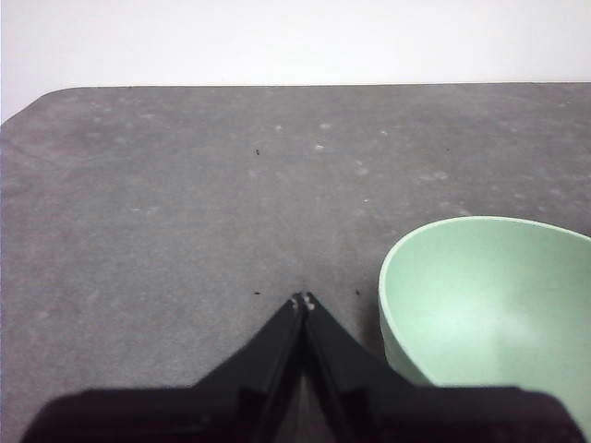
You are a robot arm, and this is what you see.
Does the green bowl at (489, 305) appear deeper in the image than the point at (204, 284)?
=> No.
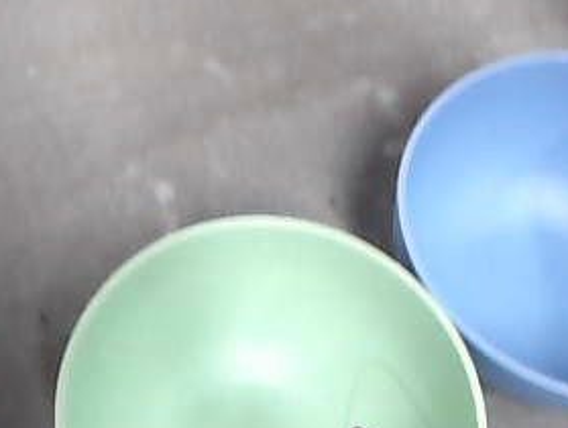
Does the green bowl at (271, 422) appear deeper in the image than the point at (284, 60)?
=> No.
